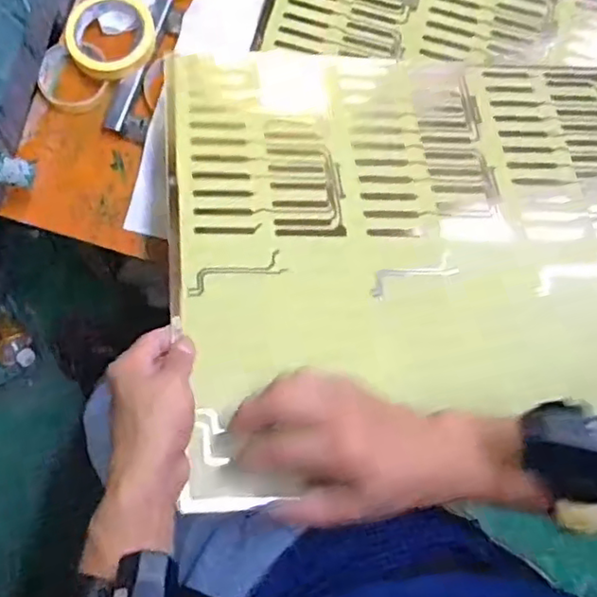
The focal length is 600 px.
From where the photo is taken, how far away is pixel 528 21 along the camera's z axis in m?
0.73

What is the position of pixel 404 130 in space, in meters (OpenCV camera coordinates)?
(0.104, -0.172, 0.621)

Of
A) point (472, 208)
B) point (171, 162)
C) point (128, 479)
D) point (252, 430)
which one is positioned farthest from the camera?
point (472, 208)

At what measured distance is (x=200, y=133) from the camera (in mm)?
565

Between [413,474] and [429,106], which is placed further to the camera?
[429,106]

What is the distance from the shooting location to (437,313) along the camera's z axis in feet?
1.87

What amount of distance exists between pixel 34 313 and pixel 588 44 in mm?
1020

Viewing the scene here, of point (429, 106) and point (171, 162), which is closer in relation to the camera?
point (171, 162)

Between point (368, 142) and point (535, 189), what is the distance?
0.17 meters

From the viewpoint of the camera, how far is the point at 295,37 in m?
0.68

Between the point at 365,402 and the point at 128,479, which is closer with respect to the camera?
the point at 128,479

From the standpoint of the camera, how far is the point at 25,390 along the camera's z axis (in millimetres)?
1200

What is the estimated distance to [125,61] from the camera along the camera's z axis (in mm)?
642

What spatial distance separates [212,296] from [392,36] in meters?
0.40

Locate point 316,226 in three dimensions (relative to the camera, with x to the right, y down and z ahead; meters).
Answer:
(0.014, -0.067, 0.558)

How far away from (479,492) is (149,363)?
238mm

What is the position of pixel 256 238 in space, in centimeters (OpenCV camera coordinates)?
(-3.9, -5.4, 53.9)

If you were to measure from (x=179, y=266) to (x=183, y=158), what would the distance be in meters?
0.11

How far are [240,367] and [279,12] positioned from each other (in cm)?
43.1

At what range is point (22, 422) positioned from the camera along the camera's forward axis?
1.21 meters

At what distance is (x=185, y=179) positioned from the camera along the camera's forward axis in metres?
0.54

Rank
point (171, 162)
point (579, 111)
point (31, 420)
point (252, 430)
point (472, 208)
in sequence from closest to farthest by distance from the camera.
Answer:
point (252, 430), point (171, 162), point (472, 208), point (579, 111), point (31, 420)

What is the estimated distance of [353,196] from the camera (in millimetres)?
578
